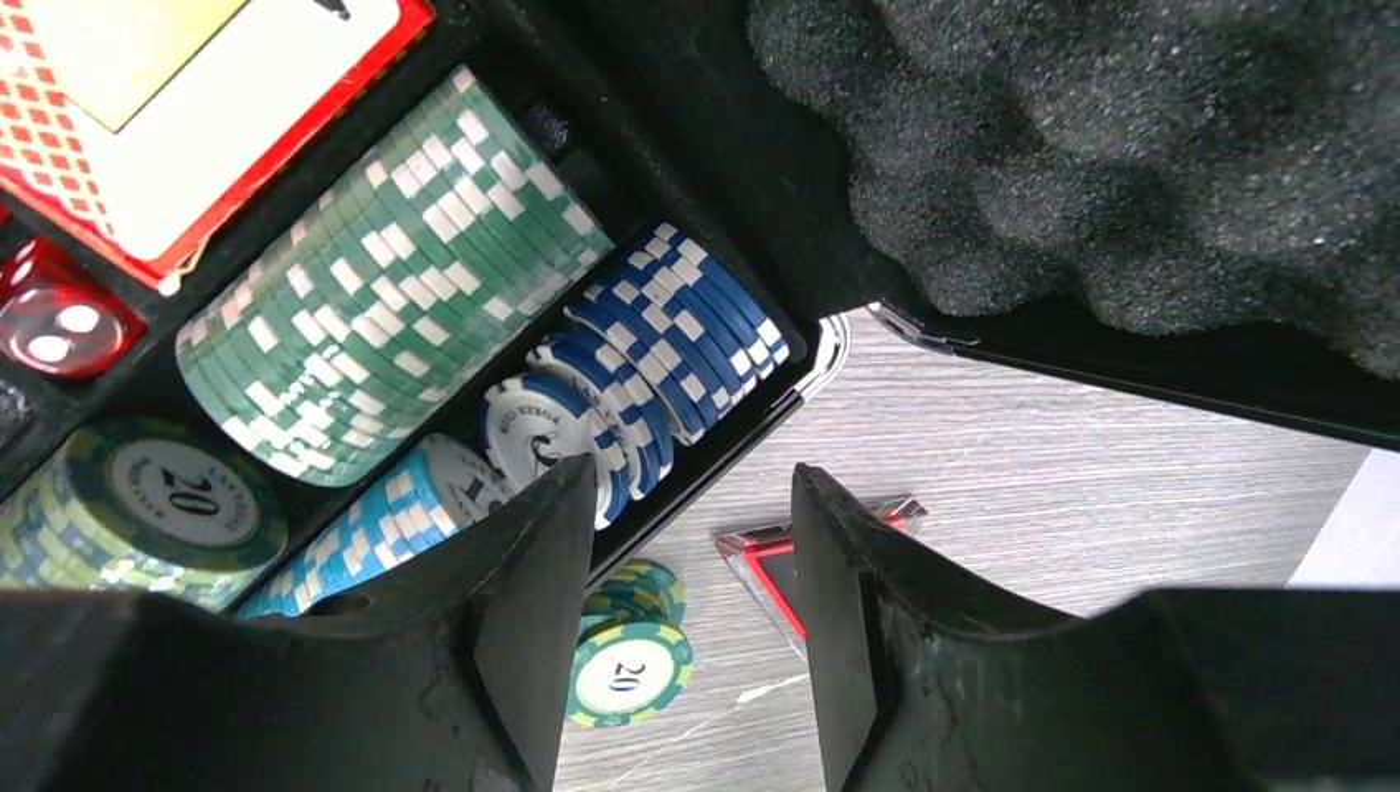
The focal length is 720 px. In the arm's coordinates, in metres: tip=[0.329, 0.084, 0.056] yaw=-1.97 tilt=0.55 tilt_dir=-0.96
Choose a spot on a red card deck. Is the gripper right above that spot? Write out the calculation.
Red card deck: at (182, 99)
Spot straight below the gripper: (671, 447)
Gap right in the image ≈ -0.078 m
Gap up in the image ≈ 0.074 m
Image right, in the arm's axes = (cos(yaw), sin(yaw)) = (cos(-1.97), sin(-1.97)) = (-0.389, -0.921)
Image up, in the arm's axes = (-sin(yaw), cos(yaw)) = (0.921, -0.389)
Move = gap right * image right + gap up * image up = -0.078 * (-0.389, -0.921) + 0.074 * (0.921, -0.389) = (0.098, 0.043) m
New position = tip + move = (0.329, 0.084) + (0.098, 0.043) = (0.427, 0.127) m
Length of the move = sqrt(0.098^2 + 0.043^2) = 0.107 m
Lined up (within 0.02 m)? 0.107 >= 0.02, so no
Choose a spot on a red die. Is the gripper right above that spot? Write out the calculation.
Red die: at (58, 322)
Spot straight below the gripper: (671, 447)
Gap right in the image ≈ -0.105 m
Gap up in the image ≈ 0.039 m
Image right, in the arm's axes = (cos(yaw), sin(yaw)) = (cos(-1.97), sin(-1.97)) = (-0.389, -0.921)
Image up, in the arm's axes = (-sin(yaw), cos(yaw)) = (0.921, -0.389)
Move = gap right * image right + gap up * image up = -0.105 * (-0.389, -0.921) + 0.039 * (0.921, -0.389) = (0.077, 0.082) m
New position = tip + move = (0.329, 0.084) + (0.077, 0.082) = (0.406, 0.166) m
Length of the move = sqrt(0.077^2 + 0.082^2) = 0.112 m
Lined up (within 0.02 m)? 0.112 >= 0.02, so no
